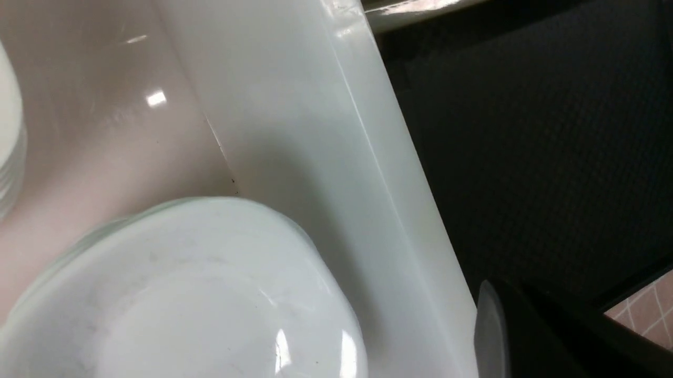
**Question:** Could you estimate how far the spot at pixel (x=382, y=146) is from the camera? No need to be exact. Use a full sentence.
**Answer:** The range from the camera to the spot at pixel (x=382, y=146) is 0.17m.

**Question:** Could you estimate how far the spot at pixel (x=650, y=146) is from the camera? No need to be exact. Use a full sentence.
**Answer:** The range from the camera to the spot at pixel (x=650, y=146) is 0.47m.

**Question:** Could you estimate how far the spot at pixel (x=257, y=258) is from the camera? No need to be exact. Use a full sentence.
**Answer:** The range from the camera to the spot at pixel (x=257, y=258) is 0.18m.

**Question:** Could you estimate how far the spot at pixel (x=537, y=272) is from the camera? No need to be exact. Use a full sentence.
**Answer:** The range from the camera to the spot at pixel (x=537, y=272) is 0.40m.

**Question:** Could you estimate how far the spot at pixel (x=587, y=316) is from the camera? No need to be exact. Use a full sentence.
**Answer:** The range from the camera to the spot at pixel (x=587, y=316) is 0.10m.

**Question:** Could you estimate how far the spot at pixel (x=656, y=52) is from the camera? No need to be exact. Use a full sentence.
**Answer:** The range from the camera to the spot at pixel (x=656, y=52) is 0.47m.

